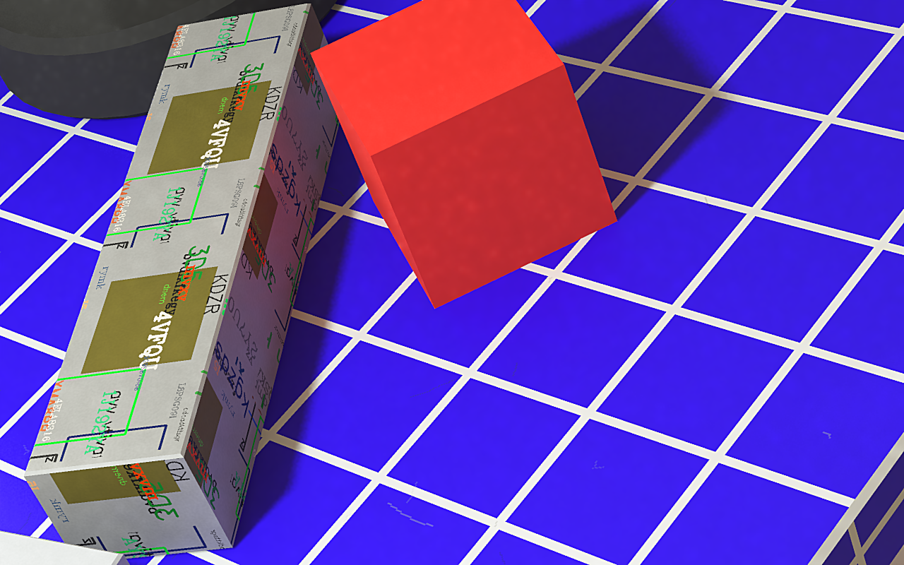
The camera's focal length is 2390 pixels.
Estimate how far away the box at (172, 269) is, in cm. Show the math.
Real span ≈ 5.8 cm
Edges: (101, 251), (294, 300)
Apparent span = √((294 − 101)² + (300 − 251)²) = 199 px
Depth = focal length × real span ÷ apparent span = 2390 × 5.8 ÷ 199 = 69.7 cm
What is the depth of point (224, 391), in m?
0.644
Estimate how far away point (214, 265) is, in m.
0.666
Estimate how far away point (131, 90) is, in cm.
78.8
